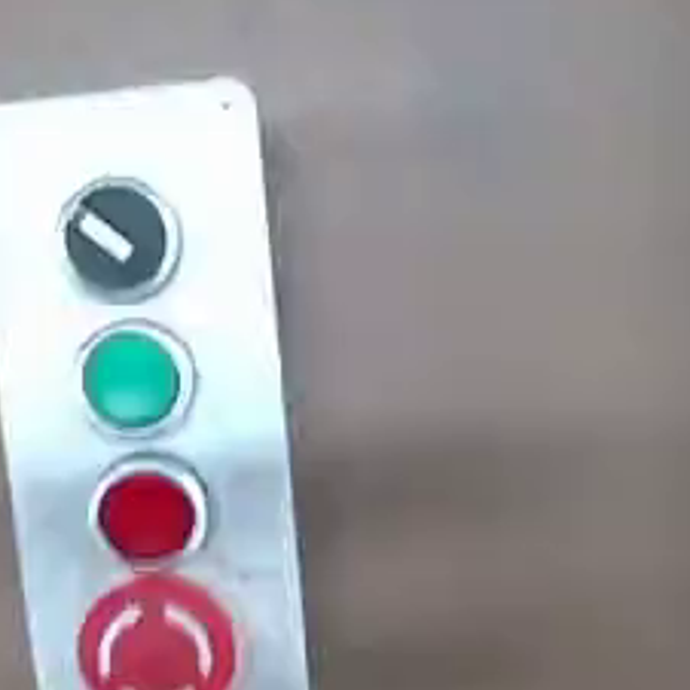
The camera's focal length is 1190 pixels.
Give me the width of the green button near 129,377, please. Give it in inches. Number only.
0.9
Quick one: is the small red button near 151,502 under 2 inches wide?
Yes.
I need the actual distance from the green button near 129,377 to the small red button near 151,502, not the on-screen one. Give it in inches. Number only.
1.2
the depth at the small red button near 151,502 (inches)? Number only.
11.3
